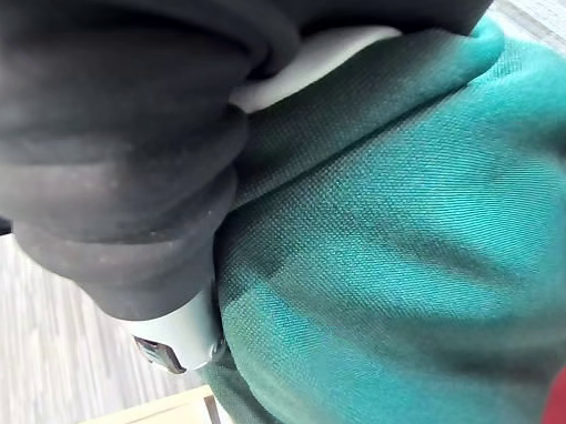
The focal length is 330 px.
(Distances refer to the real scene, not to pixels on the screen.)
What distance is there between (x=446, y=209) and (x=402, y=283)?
0.017 meters

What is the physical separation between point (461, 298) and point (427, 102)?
0.040 meters

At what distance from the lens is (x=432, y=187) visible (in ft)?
0.218

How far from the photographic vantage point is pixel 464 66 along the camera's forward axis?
0.066m

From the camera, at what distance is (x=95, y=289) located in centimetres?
6.2

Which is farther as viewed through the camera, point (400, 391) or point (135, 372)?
point (135, 372)

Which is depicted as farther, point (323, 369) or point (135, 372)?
point (135, 372)

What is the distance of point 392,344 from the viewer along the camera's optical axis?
2.85 inches

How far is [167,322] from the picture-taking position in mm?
69

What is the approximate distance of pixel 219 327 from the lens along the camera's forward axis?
82 millimetres

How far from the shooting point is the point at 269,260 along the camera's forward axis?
7.1 cm

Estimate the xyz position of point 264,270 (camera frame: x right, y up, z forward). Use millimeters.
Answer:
(-4, -13, 72)

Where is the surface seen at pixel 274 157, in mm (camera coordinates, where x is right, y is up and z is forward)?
(-2, 11, 65)

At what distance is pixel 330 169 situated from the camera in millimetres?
66

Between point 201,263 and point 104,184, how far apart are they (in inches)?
1.02

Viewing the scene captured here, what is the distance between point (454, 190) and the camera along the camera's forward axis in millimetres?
68

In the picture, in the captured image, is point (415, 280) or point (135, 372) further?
point (135, 372)

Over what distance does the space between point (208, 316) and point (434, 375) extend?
5.2cm

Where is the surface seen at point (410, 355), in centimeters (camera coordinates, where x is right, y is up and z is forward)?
(2.7, -3.1, 7.4)

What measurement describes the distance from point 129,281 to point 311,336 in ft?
0.129

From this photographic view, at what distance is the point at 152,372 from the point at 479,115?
3.558ft
